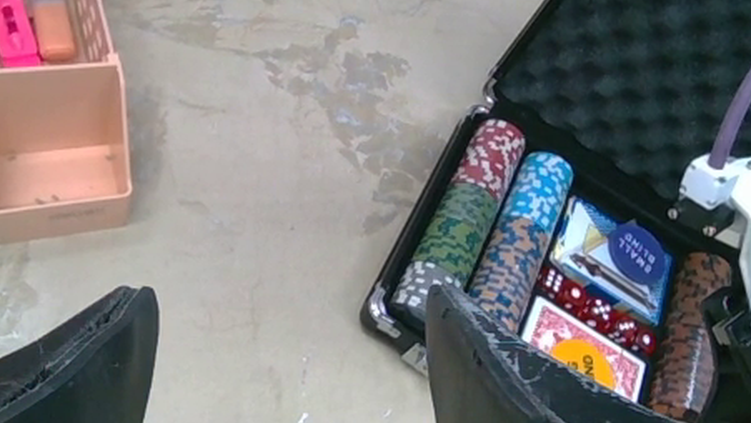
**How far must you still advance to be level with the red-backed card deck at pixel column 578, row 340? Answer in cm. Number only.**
16.3

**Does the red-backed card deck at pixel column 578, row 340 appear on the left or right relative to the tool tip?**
right

